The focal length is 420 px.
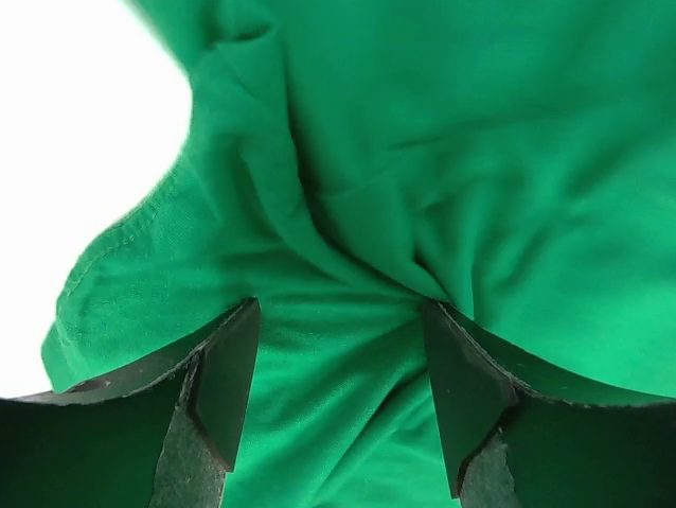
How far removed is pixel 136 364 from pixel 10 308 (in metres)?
0.10

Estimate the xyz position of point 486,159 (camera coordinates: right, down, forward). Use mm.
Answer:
(45, -29, 125)

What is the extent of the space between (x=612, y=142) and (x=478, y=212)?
4.4 cm

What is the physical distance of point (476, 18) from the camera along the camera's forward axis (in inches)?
4.31

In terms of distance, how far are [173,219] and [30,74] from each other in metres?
0.06

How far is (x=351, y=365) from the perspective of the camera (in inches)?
6.09

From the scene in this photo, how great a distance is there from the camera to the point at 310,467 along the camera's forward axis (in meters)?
0.17

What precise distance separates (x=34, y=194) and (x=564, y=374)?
0.16 m

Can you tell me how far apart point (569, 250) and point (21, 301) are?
19.7cm

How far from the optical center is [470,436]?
0.313 feet

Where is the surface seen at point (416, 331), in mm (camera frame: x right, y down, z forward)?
(29, 28, 150)

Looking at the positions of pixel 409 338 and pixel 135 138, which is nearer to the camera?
pixel 135 138

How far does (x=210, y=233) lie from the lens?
0.14 m

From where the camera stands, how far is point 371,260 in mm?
136

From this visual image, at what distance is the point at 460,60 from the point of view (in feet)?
0.38

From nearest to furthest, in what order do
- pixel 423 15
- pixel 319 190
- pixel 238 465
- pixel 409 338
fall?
pixel 423 15
pixel 319 190
pixel 409 338
pixel 238 465

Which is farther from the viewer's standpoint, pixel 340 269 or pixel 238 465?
pixel 238 465

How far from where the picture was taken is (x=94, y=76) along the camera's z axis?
0.12 m

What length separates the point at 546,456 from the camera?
0.197 ft

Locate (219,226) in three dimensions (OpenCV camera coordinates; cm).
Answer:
(-3.8, -0.9, 13.4)

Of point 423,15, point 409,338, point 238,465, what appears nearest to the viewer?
point 423,15

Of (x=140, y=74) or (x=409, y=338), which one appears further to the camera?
(x=409, y=338)

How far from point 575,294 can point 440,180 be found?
0.07 metres
